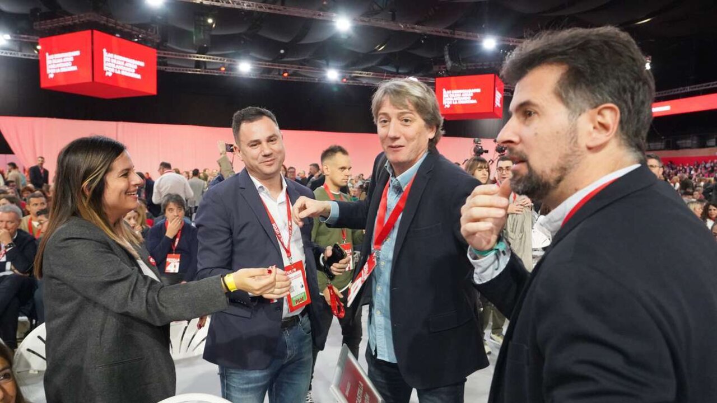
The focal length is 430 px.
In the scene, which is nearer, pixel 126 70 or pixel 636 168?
pixel 636 168

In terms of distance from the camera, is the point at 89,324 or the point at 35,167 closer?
the point at 89,324

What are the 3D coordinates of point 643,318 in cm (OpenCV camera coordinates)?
(38, 16, 57)

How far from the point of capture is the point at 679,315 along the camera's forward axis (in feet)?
1.91

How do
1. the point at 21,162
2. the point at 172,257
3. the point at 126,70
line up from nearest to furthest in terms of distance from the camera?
the point at 172,257 < the point at 126,70 < the point at 21,162

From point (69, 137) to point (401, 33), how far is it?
32.7ft

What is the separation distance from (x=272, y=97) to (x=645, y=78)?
1580 cm

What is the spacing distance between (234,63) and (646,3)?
1005 cm

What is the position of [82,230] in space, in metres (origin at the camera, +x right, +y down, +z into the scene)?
(-0.87, 0.09, 1.35)

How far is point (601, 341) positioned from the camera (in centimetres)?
57

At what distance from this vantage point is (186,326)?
135 inches

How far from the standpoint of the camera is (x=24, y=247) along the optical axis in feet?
12.5

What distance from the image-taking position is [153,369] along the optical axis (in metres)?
1.46

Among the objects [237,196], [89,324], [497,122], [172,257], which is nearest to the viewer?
[89,324]

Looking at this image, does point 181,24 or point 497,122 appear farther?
point 497,122

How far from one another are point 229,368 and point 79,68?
25.7 ft

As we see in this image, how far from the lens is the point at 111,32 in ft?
29.4

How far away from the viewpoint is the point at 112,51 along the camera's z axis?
7570 mm

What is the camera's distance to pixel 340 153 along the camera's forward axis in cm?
366

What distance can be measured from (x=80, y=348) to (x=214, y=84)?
14807 millimetres

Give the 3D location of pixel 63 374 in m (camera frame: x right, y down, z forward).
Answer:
(-0.94, 0.55, 1.36)

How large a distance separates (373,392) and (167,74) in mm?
15242

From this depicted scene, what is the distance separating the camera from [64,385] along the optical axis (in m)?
1.37
